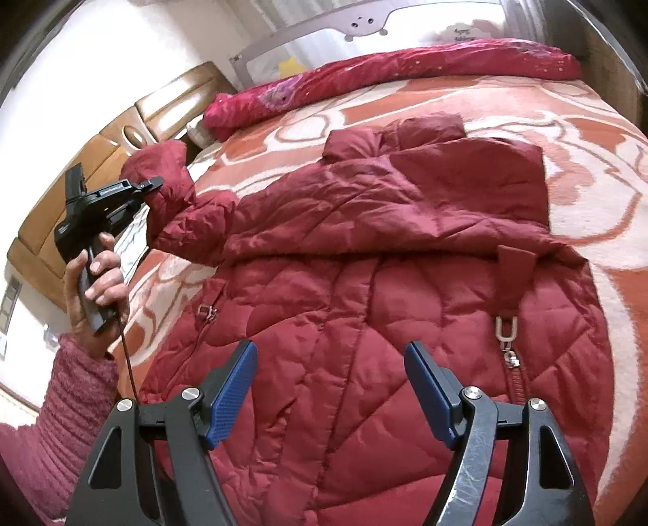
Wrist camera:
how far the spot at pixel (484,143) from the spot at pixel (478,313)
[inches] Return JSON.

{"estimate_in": 7.8}

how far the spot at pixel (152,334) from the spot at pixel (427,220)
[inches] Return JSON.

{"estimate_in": 19.2}

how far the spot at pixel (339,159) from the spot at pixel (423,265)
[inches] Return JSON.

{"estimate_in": 10.3}

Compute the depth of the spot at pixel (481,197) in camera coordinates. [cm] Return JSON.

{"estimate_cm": 21.8}

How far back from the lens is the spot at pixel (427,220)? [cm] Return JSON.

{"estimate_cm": 21.9}

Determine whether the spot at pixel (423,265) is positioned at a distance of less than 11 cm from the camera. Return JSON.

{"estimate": false}

